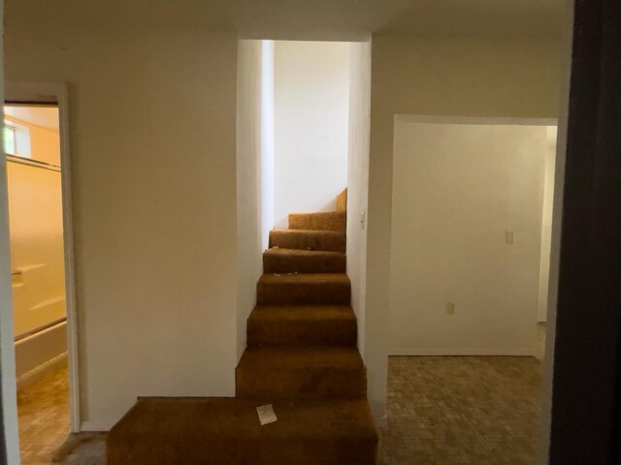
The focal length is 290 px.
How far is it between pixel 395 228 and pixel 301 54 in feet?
7.63

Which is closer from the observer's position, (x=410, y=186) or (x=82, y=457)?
(x=82, y=457)

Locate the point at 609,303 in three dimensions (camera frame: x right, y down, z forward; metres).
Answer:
(0.44, 0.11, 0.43)

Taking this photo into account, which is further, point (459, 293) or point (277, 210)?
point (277, 210)

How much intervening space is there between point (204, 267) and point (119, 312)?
56cm

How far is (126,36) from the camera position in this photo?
1.64 meters

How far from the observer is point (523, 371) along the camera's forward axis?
8.00 ft

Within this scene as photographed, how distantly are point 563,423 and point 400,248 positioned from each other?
2.21m

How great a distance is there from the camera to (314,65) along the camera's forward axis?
11.2ft

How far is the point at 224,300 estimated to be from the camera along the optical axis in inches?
68.2

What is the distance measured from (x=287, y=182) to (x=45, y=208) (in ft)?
7.56

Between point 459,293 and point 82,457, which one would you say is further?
point 459,293

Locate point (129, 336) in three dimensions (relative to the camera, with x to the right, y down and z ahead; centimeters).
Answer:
(-107, 61, 173)

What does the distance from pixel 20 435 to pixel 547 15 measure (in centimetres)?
373

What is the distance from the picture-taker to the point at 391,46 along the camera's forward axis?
67.2 inches

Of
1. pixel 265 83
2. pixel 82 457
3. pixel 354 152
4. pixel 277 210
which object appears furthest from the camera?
pixel 277 210

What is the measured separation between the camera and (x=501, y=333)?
270 centimetres

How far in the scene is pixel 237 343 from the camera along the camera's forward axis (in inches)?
69.0

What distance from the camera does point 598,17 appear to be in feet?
1.50

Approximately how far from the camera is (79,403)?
173 centimetres

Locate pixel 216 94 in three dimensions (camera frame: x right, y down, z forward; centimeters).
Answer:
(-54, -79, 168)

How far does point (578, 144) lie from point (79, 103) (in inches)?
85.7

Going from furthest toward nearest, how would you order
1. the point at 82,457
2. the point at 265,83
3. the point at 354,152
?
the point at 265,83 → the point at 354,152 → the point at 82,457
